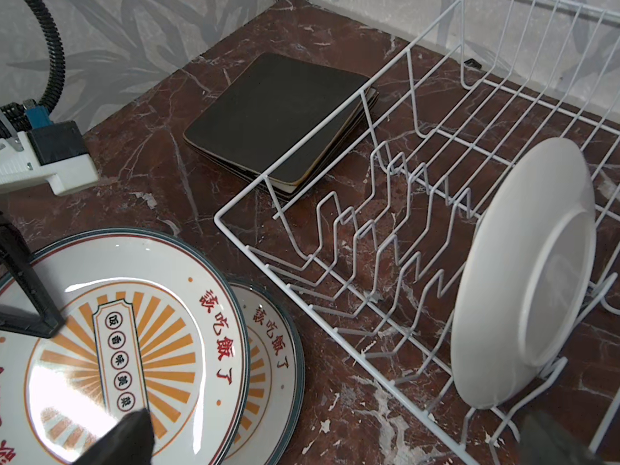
<question>Please compute the straight-line distance between point (454, 142) and point (500, 351). In inches, please. Answer in JSON.</question>
<answer>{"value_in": 12.2}</answer>
<question>i need the depth for point (163, 375)
In inches, please. Answer in JSON.</question>
<answer>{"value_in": 11.6}</answer>
<question>Which has the larger distance to the camera, point (500, 351) or point (301, 374)? Answer in JSON.</question>
<answer>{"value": "point (301, 374)"}</answer>
<question>Which is closer to the camera if you compare point (11, 140) and point (548, 432)? Answer in JSON.</question>
<answer>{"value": "point (548, 432)"}</answer>
<question>Looking at this photo, what's the depth of point (399, 113) (inches)? Answer in JSON.</question>
<answer>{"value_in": 20.8}</answer>
<question>Compute the depth of point (454, 142) in camera coordinates. In inches, please. Answer in JSON.</question>
<answer>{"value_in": 18.9}</answer>
<question>distance point (11, 140) and point (163, 375)
In inches, please. Answer in JSON.</question>
<answer>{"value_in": 7.5}</answer>
<question>I want to know how far point (399, 113) is from point (301, 374). In inches, please. Answer in JSON.</question>
<answer>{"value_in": 14.4}</answer>
